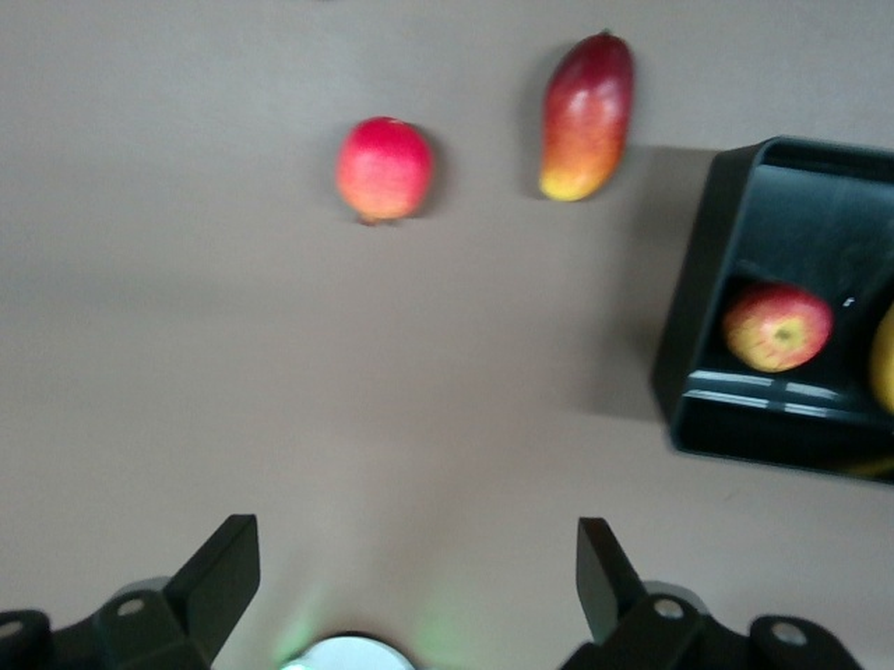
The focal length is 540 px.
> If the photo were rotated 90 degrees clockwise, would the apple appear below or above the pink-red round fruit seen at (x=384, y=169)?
below
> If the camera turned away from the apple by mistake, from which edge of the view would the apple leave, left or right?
right
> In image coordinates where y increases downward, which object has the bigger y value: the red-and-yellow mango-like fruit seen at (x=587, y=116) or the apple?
the apple
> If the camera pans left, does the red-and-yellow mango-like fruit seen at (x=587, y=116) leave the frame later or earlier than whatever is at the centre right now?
earlier
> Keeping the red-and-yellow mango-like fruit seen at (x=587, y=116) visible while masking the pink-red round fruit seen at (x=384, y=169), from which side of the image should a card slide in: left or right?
left
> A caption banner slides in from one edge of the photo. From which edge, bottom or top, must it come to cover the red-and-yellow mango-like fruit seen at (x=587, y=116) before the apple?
top
